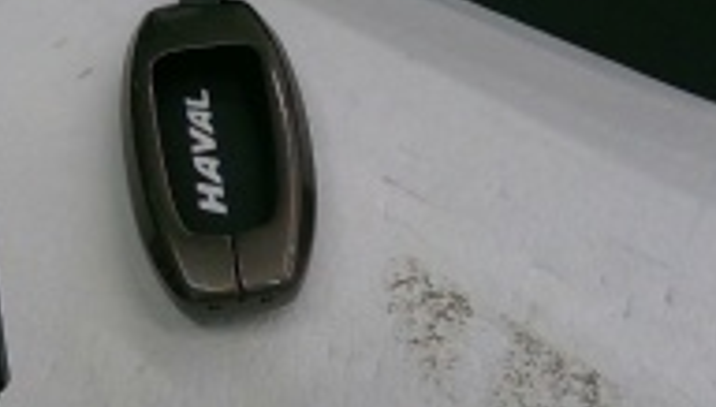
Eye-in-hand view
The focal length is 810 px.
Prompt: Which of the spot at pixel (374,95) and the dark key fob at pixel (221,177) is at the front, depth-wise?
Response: Pretty sure it's the dark key fob at pixel (221,177).

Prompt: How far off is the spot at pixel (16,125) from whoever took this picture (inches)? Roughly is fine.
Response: The depth is 8 in.

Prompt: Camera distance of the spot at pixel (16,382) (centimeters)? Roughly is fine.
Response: The depth is 15 cm.

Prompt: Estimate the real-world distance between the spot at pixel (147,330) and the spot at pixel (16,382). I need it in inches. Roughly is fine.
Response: Best guess: 1 in.

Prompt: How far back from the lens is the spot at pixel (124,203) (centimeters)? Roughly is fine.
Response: The spot at pixel (124,203) sits about 18 cm away.

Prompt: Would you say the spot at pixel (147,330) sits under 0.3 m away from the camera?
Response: yes

